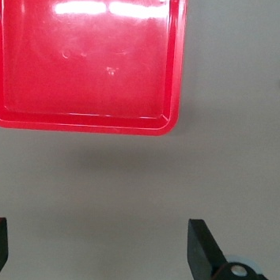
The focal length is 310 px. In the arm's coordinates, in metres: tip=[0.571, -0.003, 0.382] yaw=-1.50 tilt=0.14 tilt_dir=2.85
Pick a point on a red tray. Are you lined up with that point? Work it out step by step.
Red tray: pixel (85, 50)
Going straight down, the gripper lands at: (123, 96)
Error right in the picture ≈ -0.065 m
Error up in the picture ≈ 0.080 m
Picture right, in the arm's axes = (cos(yaw), sin(yaw)) = (cos(-1.50), sin(-1.50)) = (0.071, -0.997)
Picture up, in the arm's axes = (-sin(yaw), cos(yaw)) = (0.997, 0.071)
Move = error right × picture right + error up × picture up = -0.065 × (0.071, -0.997) + 0.080 × (0.997, 0.071) = (0.075, 0.070) m
New position = tip + move = (0.571, -0.003) + (0.075, 0.070) = (0.646, 0.067) m
Distance to move = √(0.075² + 0.070²) = 0.103 m
Lined up (within 0.02 m)? 0.103 ≥ 0.02, so no
